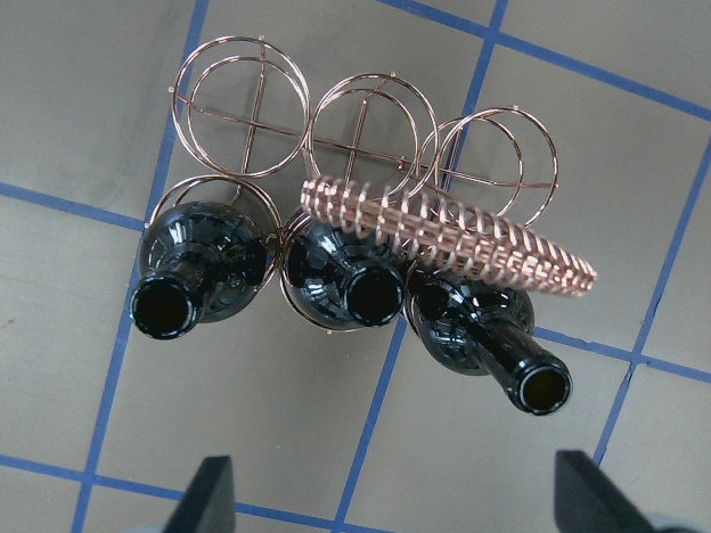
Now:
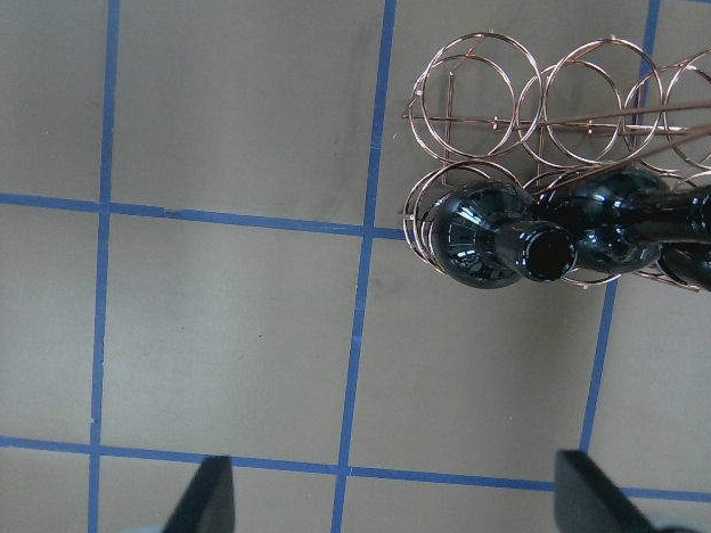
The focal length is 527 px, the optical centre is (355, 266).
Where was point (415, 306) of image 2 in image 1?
hidden
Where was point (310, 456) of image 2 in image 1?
[53, 458]
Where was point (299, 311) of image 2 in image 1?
[58, 301]
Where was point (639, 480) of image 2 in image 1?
[403, 524]
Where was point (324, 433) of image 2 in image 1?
[72, 436]
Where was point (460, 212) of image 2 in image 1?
[172, 229]
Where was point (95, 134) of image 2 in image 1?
out of view
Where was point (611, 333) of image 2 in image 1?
[393, 375]
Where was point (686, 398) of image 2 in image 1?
[459, 450]
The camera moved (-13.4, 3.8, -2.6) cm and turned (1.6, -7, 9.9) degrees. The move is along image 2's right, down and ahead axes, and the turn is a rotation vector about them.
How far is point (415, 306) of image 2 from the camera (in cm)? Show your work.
In image 1: hidden, so can't triangulate
Depth ~ 50.4 cm
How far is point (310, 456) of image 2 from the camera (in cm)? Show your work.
In image 1: (53, 458)
Lens distortion: small
With the camera's turn undone = (53, 458) rotated by (-1.6, 7, -9.9) degrees = (166, 505)
Disparity in x = 166 - 310 = -144 px
Pixels from centre = 166 - 355 = -189 px
Depth = (focal length * move right - pixels from centre * move ahead) / disparity = (527 * (-13.4) - (-189) * (-2.6)) / (-144) = (-7061.8 - 491.4) / (-144) = -7553.2 / (-144) = 52.5 cm
